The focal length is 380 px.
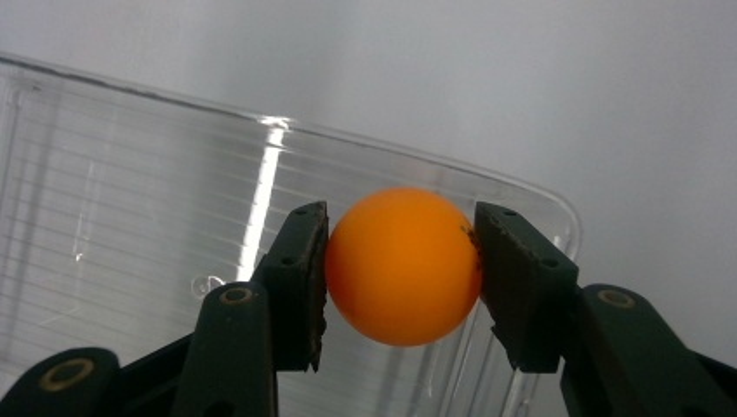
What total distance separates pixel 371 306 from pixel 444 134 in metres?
0.119

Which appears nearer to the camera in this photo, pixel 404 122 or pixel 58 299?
pixel 404 122

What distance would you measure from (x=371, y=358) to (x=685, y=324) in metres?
0.145

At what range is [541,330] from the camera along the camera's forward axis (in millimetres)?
66

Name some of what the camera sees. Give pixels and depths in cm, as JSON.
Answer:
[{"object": "orange ball", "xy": [400, 264], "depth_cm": 7.3}]

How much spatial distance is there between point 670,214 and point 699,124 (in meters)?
0.041

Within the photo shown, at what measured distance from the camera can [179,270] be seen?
191 mm

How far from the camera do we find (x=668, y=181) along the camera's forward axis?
6.59 inches

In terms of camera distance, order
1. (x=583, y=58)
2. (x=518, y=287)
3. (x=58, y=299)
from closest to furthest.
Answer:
1. (x=518, y=287)
2. (x=583, y=58)
3. (x=58, y=299)

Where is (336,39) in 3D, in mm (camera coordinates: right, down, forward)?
(-15, -80, 177)

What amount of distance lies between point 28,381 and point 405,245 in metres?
0.060

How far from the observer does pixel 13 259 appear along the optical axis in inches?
7.95

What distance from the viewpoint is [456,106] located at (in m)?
0.174

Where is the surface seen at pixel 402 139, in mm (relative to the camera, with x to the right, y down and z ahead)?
(16, -32, 178)

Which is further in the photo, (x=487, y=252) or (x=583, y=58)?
(x=583, y=58)

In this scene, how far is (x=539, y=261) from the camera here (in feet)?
0.211

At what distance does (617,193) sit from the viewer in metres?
0.170

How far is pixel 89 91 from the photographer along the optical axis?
0.629 ft
